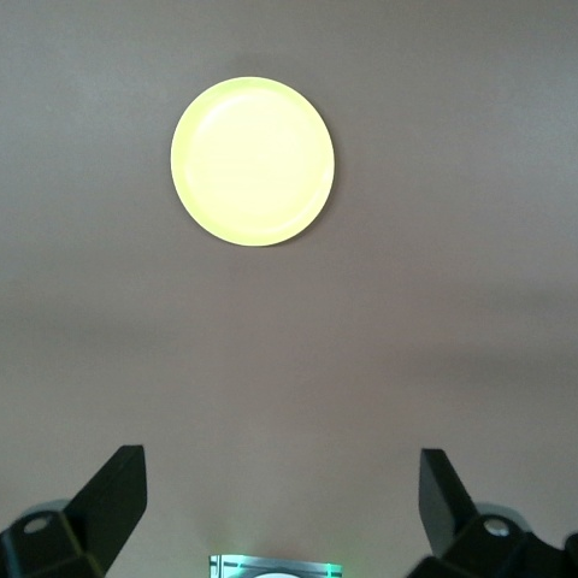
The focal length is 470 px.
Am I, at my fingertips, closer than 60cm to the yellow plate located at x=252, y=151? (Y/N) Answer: Y
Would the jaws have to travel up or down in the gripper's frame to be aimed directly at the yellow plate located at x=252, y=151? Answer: up
